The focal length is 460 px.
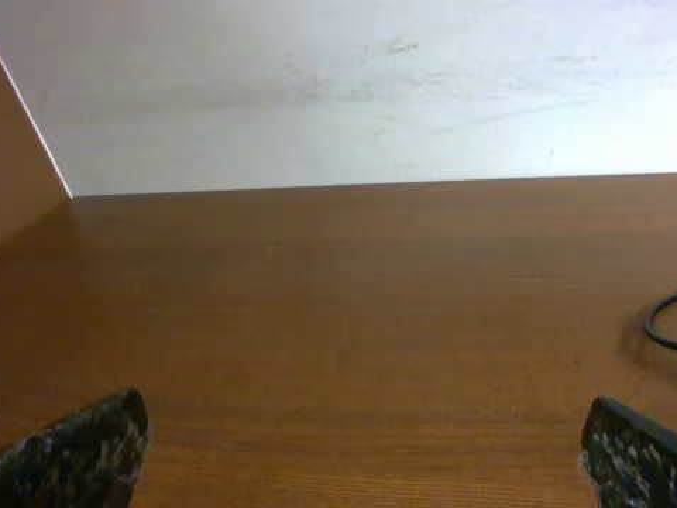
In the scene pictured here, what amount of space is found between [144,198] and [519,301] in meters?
0.565

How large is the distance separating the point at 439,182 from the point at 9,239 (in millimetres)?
582

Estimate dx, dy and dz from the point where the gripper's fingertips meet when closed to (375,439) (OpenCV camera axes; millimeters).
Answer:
(17, 84, 194)

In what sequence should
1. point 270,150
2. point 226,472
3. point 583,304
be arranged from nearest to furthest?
point 226,472 < point 583,304 < point 270,150

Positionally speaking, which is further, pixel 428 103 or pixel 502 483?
pixel 428 103

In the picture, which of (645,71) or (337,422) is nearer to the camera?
(337,422)

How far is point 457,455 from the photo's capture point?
0.885 feet

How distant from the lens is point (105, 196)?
2.411 feet

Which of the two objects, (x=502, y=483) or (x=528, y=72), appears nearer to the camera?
(x=502, y=483)

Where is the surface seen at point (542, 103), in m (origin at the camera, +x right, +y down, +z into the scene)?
(0.250, -0.184, 0.542)

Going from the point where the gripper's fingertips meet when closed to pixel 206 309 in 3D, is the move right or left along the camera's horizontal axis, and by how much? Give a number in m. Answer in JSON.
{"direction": "left", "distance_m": 0.129}

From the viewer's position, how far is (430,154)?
0.604 meters

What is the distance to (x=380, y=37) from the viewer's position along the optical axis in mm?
540

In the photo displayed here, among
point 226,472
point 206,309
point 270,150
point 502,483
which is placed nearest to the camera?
point 502,483

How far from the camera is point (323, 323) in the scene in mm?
396

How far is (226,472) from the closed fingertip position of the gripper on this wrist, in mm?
228

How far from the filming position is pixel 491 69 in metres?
0.534

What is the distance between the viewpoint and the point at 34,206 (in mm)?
689

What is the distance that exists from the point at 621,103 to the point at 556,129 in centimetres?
7.8

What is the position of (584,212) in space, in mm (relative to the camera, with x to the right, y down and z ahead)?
(279, -47, 496)

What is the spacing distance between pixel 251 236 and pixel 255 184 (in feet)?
0.489

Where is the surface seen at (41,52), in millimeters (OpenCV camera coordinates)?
(-389, -265, 631)

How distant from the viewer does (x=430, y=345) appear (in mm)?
354

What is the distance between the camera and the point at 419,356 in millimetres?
345

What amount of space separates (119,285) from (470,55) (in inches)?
18.52

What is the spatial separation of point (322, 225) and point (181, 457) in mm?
314

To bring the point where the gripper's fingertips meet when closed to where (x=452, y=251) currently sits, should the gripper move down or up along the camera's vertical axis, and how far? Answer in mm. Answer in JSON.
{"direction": "up", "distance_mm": 36}
